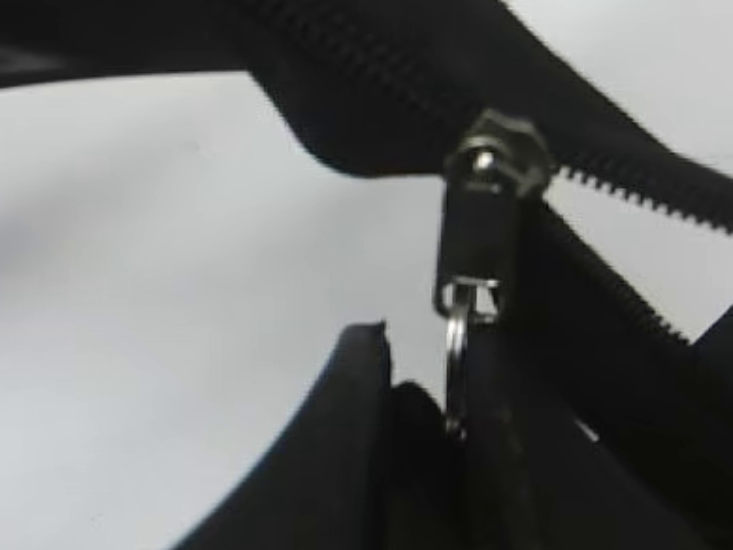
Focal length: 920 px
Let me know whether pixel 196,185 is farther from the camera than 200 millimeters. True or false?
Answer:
True.
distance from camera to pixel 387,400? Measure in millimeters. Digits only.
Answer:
101
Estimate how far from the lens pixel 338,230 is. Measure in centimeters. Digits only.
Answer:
35.6
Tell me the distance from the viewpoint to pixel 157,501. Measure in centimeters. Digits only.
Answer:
32.8
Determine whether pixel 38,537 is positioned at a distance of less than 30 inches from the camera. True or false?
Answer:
True.
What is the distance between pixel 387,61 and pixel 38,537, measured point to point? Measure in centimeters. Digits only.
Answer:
28.3
